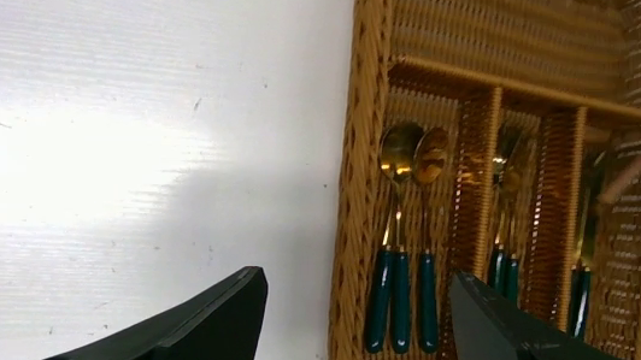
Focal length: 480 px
Where does the wicker tray seen at <546, 33> sit laterally compared with the fingertips? Round it. Answer in a sentence. The horizontal offset in the image from the tool tip to the wicker tray seen at <546, 33> is 0.16 m to the right.
Need depth of the wicker tray seen at <546, 33> from the camera. Round it. Answer in a sentence. Seen from the camera, the wicker tray seen at <546, 33> lies at a depth of 0.42 m.
